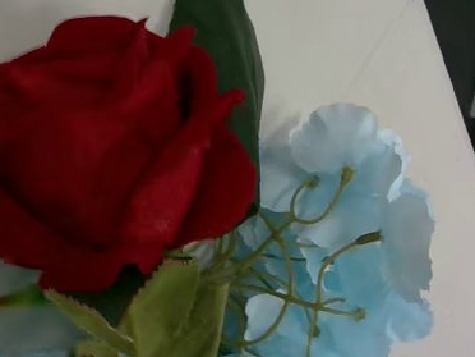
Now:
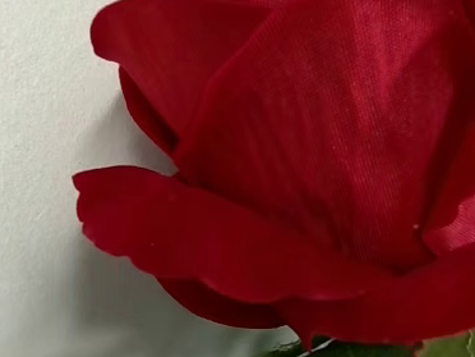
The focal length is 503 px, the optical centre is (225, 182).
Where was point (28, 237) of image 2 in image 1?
out of view
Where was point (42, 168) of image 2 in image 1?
out of view
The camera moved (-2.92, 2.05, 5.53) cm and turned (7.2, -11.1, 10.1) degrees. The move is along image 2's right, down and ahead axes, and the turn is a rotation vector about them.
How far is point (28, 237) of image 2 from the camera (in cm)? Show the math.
In image 1: out of view, so can't triangulate
Depth ≈ 10.0 cm
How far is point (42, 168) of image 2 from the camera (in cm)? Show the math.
In image 1: out of view, so can't triangulate
Depth ≈ 10.2 cm
